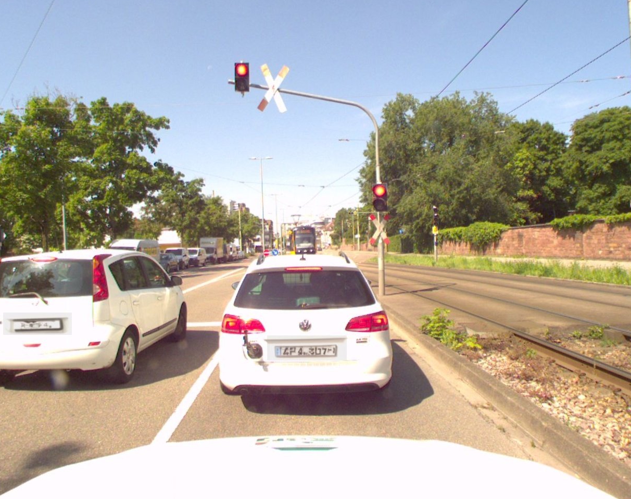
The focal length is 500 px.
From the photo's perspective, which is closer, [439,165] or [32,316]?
[32,316]

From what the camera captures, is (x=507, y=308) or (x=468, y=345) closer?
(x=468, y=345)

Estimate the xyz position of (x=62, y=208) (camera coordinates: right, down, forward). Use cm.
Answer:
(-1491, -239, 2883)

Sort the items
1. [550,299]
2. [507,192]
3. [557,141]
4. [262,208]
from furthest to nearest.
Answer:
[557,141]
[507,192]
[262,208]
[550,299]

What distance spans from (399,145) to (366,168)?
494cm

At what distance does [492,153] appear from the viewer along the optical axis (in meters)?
55.1

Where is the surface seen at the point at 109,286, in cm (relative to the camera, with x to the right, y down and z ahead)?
(-234, 41, 558)

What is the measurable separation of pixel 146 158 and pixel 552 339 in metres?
29.6

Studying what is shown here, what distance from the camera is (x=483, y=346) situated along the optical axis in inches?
297

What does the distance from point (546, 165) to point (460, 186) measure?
32673mm

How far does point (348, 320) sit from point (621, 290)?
11.2 metres

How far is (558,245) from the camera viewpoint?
28849mm

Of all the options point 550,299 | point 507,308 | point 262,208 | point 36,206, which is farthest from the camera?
point 262,208

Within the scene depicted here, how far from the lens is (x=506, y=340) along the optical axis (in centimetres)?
746

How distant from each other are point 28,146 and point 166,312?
65.2 feet

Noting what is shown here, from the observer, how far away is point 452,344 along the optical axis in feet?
23.3

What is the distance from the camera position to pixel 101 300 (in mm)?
5392

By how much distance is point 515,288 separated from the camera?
567 inches

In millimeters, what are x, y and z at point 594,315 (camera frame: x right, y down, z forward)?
(4803, 1128, 9035)

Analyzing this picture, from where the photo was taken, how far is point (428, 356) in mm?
6954

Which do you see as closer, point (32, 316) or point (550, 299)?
point (32, 316)

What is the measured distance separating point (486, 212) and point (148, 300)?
170 ft

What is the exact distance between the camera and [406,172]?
56084 millimetres
